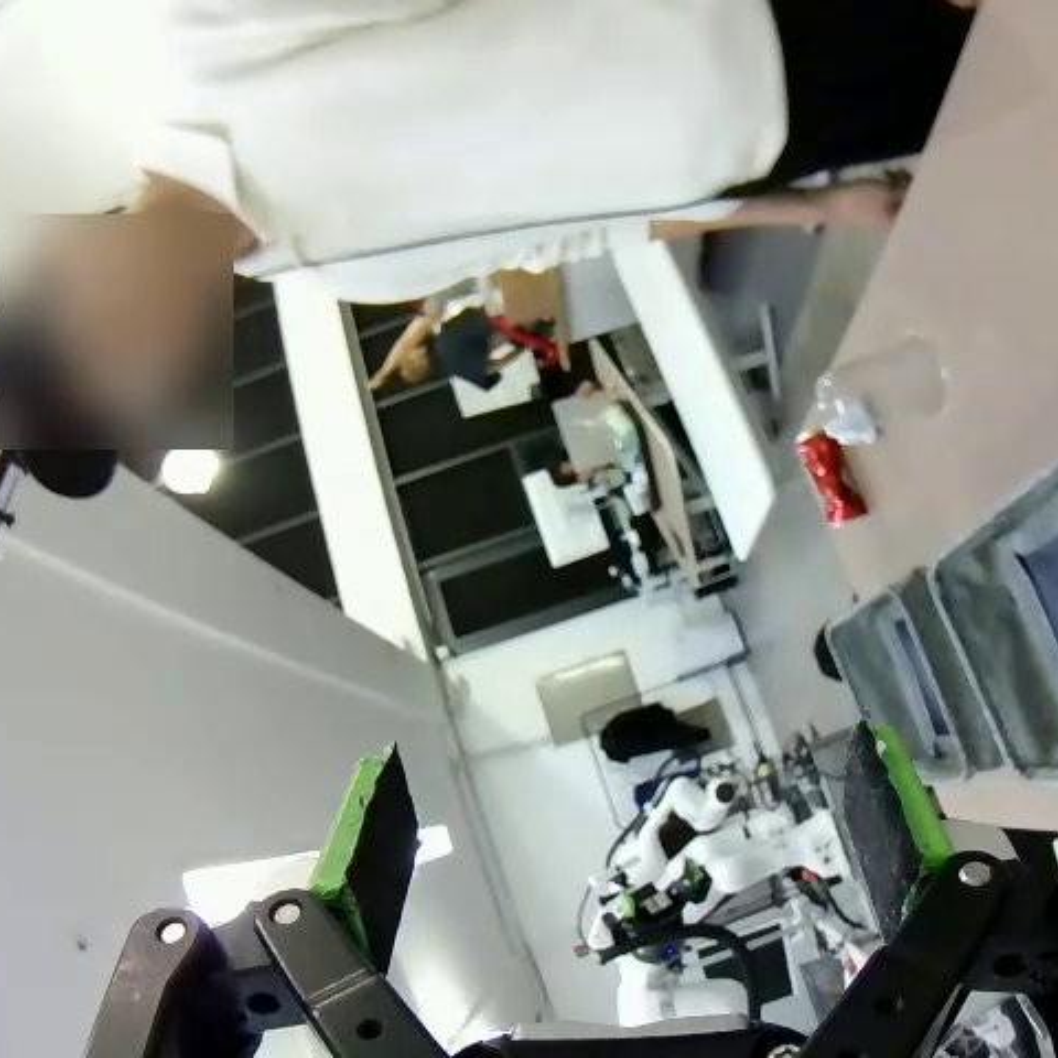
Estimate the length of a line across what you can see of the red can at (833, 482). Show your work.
Physical size ≈ 12.0 cm
Edge pixels: (811, 432), (850, 518)
Size in pixels = √((850 − 811)² + (518 − 432)²) = 94 px
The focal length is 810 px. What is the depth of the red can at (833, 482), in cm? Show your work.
Depth = focal length × physical size ÷ size in pixels = 810 × 12.0 ÷ 94 = 103.4 cm
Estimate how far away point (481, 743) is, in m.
5.46
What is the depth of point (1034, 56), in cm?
40.6
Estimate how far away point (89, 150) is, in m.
2.95
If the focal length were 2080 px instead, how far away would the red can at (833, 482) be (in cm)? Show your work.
Depth = focal length × physical size ÷ size in pixels = 2080 × 12.0 ÷ 94 = 265.5 cm
